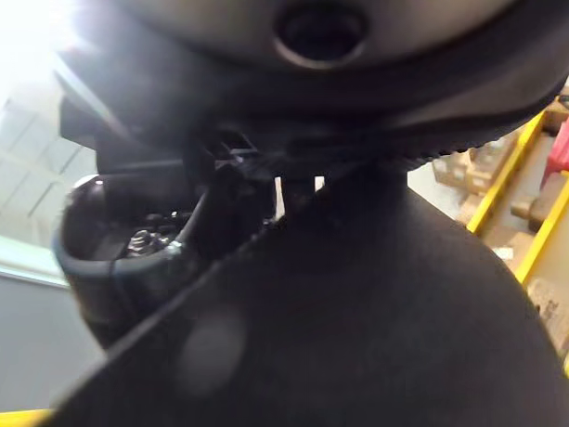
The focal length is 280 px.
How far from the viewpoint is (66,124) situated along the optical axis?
70 mm

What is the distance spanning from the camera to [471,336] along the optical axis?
0.161 ft

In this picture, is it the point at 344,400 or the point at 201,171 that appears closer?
the point at 344,400

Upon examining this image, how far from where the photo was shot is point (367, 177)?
69 millimetres

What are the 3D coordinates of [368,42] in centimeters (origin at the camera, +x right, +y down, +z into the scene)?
(1.4, -2.9, 4.8)

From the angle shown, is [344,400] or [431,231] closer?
[344,400]

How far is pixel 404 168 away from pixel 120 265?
2.81 inches

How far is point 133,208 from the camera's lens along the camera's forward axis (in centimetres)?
6.8

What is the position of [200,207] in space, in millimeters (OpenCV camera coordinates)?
(-18, -1, 62)

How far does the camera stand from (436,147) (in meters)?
0.06

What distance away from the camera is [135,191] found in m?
0.07

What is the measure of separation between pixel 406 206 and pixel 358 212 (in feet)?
0.04

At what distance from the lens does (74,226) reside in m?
0.07

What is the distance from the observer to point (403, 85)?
0.05 metres

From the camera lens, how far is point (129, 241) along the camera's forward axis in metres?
0.06

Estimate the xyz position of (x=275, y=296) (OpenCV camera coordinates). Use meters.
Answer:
(-0.002, 0.015, 0.050)

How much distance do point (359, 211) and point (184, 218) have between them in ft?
0.13

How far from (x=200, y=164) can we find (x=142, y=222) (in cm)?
2.0

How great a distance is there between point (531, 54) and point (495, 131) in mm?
15

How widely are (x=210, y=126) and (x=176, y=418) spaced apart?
0.167ft

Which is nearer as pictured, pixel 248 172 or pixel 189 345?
pixel 189 345
